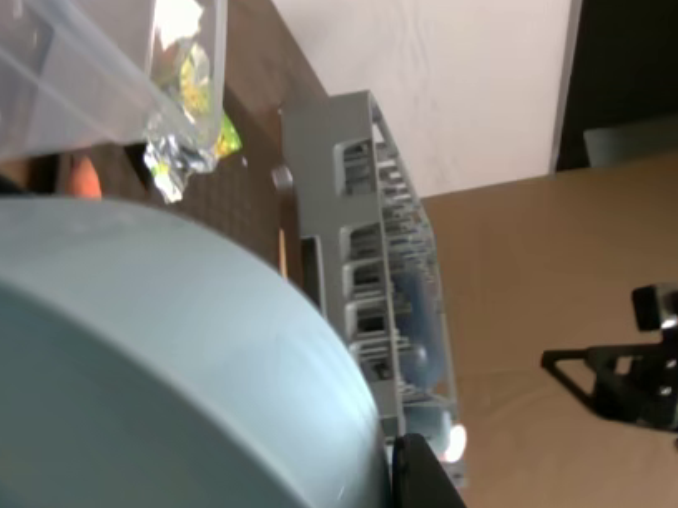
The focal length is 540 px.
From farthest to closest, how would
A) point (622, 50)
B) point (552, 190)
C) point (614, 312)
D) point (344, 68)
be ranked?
point (552, 190)
point (614, 312)
point (622, 50)
point (344, 68)

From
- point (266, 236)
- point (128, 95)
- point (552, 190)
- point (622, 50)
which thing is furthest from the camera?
point (552, 190)

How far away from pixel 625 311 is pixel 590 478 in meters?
0.33

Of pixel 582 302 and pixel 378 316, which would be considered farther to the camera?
pixel 582 302

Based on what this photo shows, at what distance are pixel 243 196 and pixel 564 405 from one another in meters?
0.84

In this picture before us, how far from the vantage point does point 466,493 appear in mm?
1040

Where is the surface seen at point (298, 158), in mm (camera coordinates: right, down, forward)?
(-42, -102, 588)

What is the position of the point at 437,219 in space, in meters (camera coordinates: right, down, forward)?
(0.227, -0.077, 1.218)

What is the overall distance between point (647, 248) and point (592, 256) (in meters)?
0.11

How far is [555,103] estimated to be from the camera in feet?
3.01

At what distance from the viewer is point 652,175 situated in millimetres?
1088

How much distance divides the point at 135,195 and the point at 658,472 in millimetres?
1035

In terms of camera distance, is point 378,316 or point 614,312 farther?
point 614,312

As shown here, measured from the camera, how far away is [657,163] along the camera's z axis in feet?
3.58

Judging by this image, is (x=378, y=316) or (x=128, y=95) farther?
(x=378, y=316)

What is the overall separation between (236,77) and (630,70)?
0.79 meters

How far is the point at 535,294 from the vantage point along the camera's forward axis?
1.10m

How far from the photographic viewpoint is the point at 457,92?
85.3 cm

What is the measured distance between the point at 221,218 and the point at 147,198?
0.305 ft

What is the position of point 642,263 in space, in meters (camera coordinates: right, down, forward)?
(0.617, 0.018, 1.044)

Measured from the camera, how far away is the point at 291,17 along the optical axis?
0.67 meters

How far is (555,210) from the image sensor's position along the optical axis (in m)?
1.13

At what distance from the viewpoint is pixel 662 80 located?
999 millimetres
